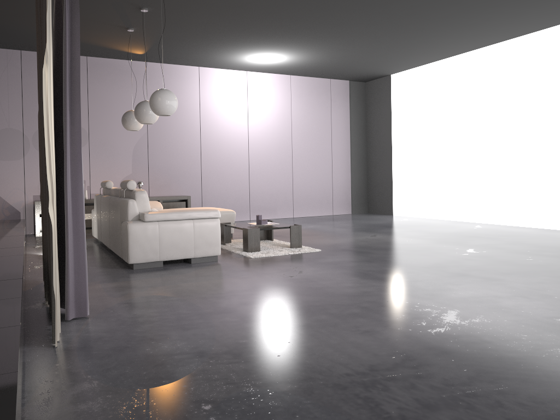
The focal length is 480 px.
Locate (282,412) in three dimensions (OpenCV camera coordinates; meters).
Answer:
(0.01, 0.82, 1.75)

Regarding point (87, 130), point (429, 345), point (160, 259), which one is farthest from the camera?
point (87, 130)

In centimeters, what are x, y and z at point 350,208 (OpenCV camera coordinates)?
(159, 50, 1090)

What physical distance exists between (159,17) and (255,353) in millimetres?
5292

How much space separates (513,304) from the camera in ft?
10.2

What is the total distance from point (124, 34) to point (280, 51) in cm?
253

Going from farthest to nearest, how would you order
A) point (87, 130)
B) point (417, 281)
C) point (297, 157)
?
point (297, 157)
point (87, 130)
point (417, 281)

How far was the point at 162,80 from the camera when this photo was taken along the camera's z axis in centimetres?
893

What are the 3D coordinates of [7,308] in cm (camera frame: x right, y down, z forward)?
(-119, 54, 211)

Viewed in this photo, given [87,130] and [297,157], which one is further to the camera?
[297,157]

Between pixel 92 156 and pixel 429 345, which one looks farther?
pixel 92 156

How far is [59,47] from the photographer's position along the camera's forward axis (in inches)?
132

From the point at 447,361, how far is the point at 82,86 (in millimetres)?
7780

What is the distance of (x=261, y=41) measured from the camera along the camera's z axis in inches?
301

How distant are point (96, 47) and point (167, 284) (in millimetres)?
5320

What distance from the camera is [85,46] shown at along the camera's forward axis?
25.2 ft

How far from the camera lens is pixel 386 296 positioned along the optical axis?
3399mm

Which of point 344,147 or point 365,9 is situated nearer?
point 365,9

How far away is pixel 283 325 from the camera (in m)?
2.78

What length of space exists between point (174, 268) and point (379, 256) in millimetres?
2119

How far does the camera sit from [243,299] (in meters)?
3.40

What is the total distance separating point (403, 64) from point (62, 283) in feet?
25.9

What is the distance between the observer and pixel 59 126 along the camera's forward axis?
3.34m
